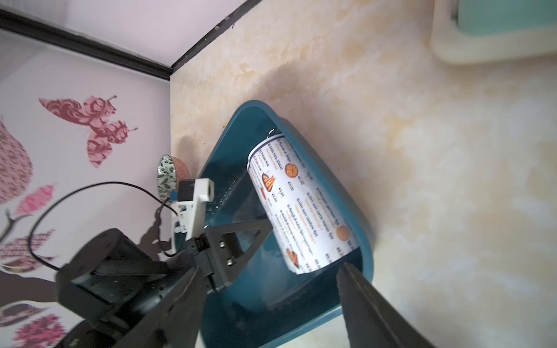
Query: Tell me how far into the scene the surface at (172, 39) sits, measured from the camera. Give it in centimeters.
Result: 47.7 cm.
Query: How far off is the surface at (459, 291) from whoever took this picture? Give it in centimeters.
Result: 17.2 cm.
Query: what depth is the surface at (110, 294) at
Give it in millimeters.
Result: 195 mm.
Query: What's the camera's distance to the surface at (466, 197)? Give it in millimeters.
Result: 170 mm.
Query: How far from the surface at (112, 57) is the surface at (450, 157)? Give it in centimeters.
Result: 71.6 cm.
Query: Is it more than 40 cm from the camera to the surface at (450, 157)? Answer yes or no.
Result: No.
